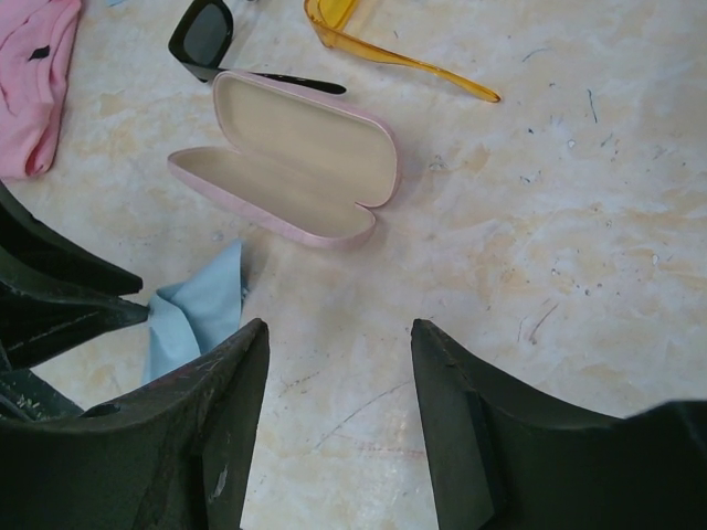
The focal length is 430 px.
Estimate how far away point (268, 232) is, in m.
0.319
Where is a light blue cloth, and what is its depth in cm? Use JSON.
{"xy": [194, 314], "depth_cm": 31.5}
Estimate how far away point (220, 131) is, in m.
0.359
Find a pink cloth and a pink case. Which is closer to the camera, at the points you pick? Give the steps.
Pink cloth: at (33, 24), depth ≈ 45.3 cm
Pink case: at (310, 160), depth ≈ 31.8 cm
Comparison: 31.8 < 45.3
Closer to the camera: pink case
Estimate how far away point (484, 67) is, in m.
0.298
